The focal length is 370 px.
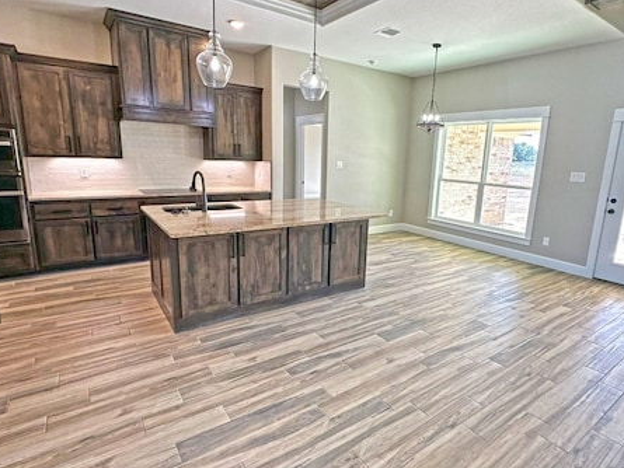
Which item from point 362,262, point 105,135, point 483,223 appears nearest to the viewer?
point 362,262

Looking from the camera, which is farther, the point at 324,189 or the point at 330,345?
the point at 324,189

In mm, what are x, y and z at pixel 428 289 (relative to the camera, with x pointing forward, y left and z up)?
(4000, -1288, -606)

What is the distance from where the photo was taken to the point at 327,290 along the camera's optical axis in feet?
12.5

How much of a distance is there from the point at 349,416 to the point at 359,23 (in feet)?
12.5

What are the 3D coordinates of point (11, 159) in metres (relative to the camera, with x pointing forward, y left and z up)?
(3.92, 2.97, 0.75)

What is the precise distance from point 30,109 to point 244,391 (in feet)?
13.1

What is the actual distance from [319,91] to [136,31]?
2.46 m

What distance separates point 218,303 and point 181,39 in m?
3.35

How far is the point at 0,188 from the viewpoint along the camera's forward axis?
3922mm

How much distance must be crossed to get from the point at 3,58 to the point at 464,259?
5744mm

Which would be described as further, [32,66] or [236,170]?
[236,170]

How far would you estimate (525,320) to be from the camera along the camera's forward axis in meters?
3.25

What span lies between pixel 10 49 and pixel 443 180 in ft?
19.3

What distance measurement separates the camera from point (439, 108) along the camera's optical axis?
608 cm

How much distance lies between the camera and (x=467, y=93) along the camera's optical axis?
18.4ft

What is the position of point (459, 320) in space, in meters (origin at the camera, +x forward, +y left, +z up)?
(3.27, -1.33, -0.77)

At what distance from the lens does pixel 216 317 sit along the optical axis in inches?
127

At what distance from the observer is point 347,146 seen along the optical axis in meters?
6.09

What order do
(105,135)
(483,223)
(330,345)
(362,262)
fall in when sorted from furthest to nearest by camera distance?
(483,223) > (105,135) > (362,262) > (330,345)

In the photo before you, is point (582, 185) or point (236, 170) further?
point (236, 170)

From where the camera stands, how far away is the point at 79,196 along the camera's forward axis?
14.4 feet

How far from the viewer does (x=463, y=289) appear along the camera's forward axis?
4010mm
